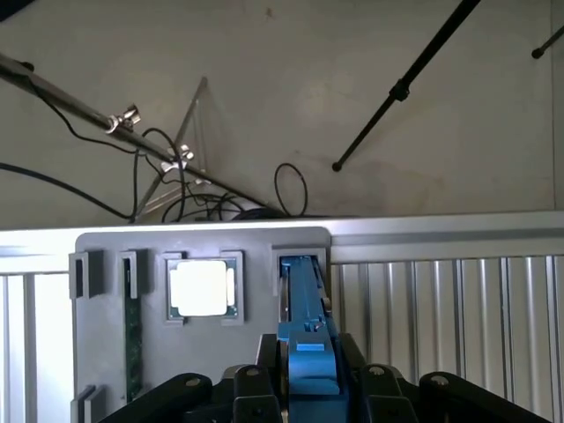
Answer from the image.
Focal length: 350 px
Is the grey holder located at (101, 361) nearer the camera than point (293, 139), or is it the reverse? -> the grey holder located at (101, 361)
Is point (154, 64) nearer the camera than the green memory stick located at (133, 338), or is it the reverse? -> the green memory stick located at (133, 338)
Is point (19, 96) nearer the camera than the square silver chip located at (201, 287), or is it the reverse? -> the square silver chip located at (201, 287)
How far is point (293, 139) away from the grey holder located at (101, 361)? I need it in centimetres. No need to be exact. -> 97 centimetres
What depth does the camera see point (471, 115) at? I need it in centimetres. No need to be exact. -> 117 centimetres
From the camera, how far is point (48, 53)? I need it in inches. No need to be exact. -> 46 inches
